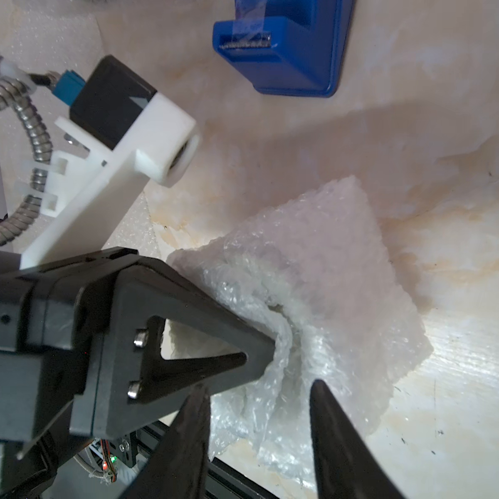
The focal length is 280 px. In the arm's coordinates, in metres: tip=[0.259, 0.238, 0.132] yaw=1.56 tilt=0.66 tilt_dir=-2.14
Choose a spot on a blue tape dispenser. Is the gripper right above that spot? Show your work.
Blue tape dispenser: at (282, 42)
Where the gripper would land: (303, 358)
Gap right in the image ~ -0.025 m
Gap up in the image ~ 0.135 m
Image right, in the arm's axes = (cos(yaw), sin(yaw)) = (cos(1.56), sin(1.56)) = (0.011, 1.000)
Image up, in the arm's axes = (-sin(yaw), cos(yaw)) = (-1.000, 0.011)
Move = gap right * image right + gap up * image up = -0.025 * (0.011, 1.000) + 0.135 * (-1.000, 0.011) = (-0.135, -0.024) m
Goal = tip + move = (0.259, 0.238) + (-0.135, -0.024) = (0.124, 0.214) m
Distance to move = sqrt((-0.135)**2 + (-0.024)**2) = 0.137 m
Lined up (within 0.02 m)? 0.137 >= 0.02, so no
